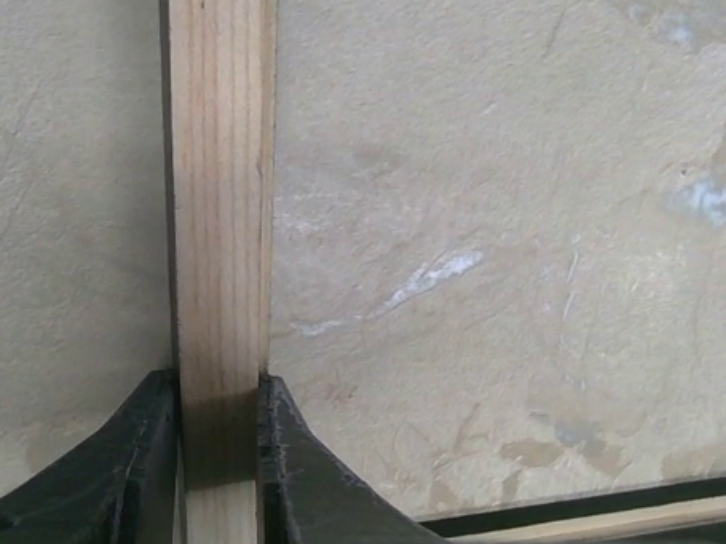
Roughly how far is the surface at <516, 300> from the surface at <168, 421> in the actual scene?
About 8.9 cm.
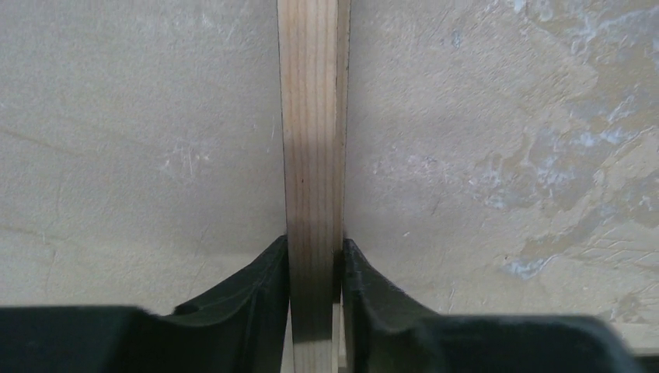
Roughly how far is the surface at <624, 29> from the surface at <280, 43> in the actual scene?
About 12.3 cm.
